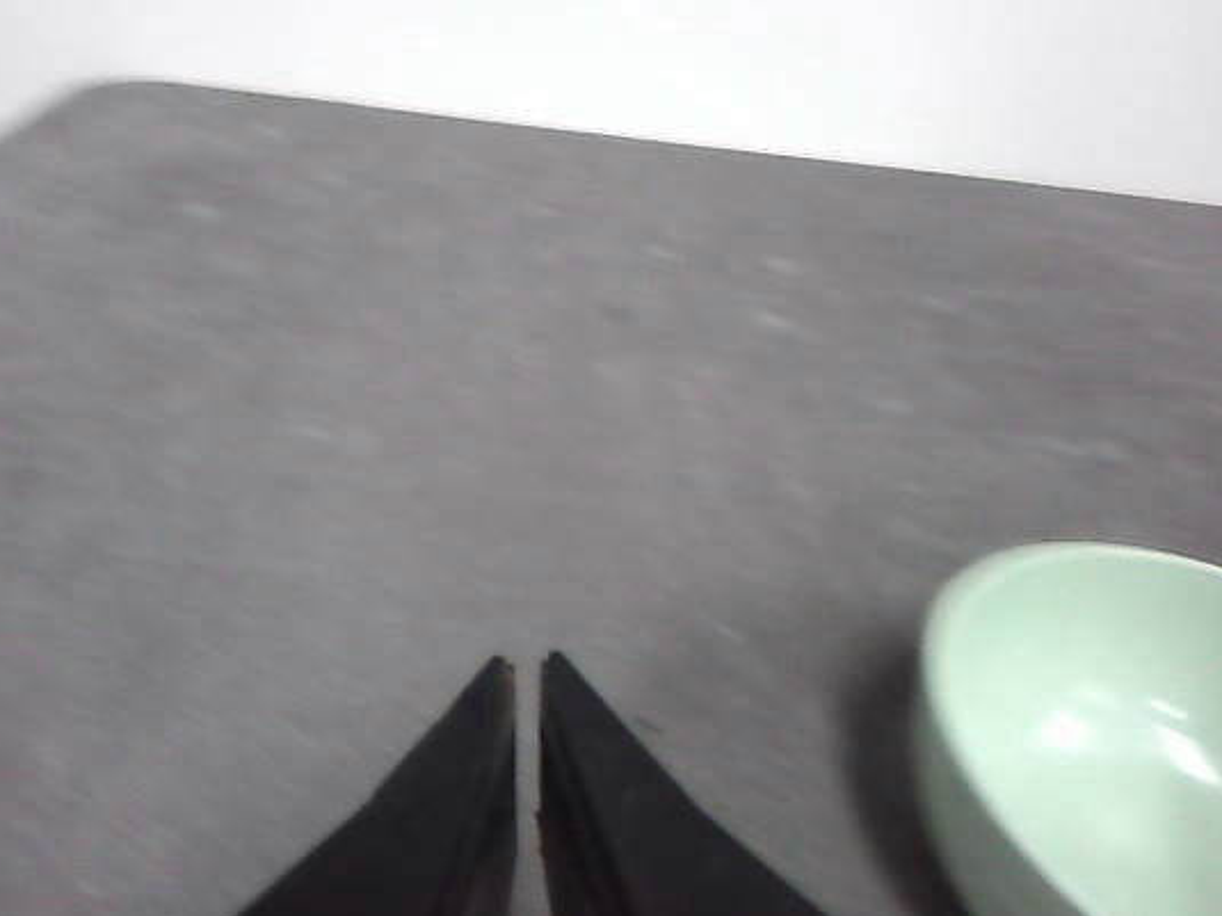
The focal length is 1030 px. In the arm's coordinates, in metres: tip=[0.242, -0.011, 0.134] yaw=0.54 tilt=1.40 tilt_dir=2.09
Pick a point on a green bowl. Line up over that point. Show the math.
Green bowl: at (1095, 745)
Going straight down, the gripper lands: below the image
Error right in the image ~ 0.159 m
Error up in the image ~ 0.102 m
Image right, in the arm's axes = (cos(yaw), sin(yaw)) = (cos(0.54), sin(0.54)) = (0.858, 0.514)
Image up, in the arm's axes = (-sin(yaw), cos(yaw)) = (-0.514, 0.858)
Move = error right * image right + error up * image up = 0.159 * (0.858, 0.514) + 0.102 * (-0.514, 0.858) = (0.084, 0.169) m
New position = tip + move = (0.242, -0.011) + (0.084, 0.169) = (0.326, 0.158) m
Distance to move = sqrt(0.084**2 + 0.169**2) = 0.189 m
Lined up before moving (within 0.02 m)? 0.189 >= 0.02, so no
